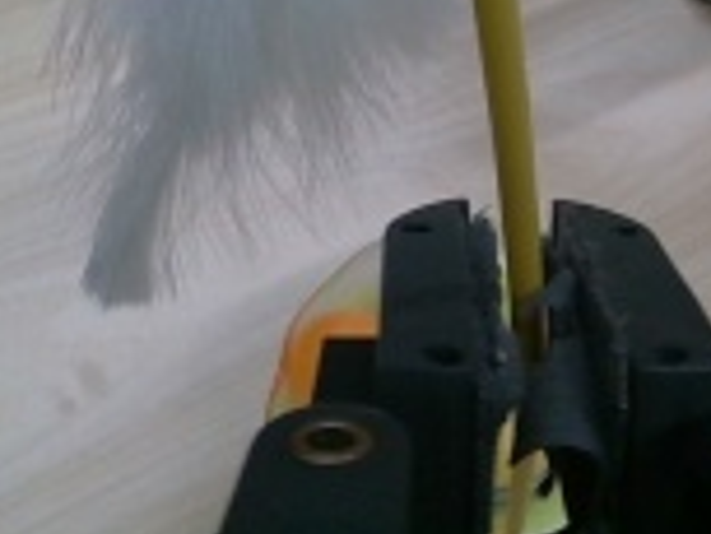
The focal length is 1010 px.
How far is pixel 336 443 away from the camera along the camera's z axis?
75 millimetres

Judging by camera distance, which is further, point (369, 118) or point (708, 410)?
point (369, 118)

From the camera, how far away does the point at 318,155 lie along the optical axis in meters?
0.273

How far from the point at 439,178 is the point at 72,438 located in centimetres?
11.4

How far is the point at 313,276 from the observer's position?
26.0 centimetres

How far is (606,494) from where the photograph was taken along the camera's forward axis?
83mm

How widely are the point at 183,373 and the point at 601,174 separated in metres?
0.124

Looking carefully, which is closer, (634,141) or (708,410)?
(708,410)

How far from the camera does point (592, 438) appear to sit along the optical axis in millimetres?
85

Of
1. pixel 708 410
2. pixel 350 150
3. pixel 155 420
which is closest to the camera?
pixel 708 410

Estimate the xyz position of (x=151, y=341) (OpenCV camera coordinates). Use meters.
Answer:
(-0.050, 0.018, 0.253)

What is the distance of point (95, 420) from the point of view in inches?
9.67

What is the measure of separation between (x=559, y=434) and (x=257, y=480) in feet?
0.097

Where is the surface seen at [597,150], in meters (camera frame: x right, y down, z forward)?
(0.068, -0.032, 0.276)

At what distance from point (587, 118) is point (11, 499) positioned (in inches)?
7.02

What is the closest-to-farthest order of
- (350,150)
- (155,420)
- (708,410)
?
(708,410) → (155,420) → (350,150)

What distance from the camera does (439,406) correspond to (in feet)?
0.270

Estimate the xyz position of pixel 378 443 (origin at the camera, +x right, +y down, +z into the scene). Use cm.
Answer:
(0.2, 1.3, 7.3)

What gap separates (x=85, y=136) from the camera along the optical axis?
272mm

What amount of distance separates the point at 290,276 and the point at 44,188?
6.9cm

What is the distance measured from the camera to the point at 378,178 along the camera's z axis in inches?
10.66

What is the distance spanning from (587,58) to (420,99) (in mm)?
52
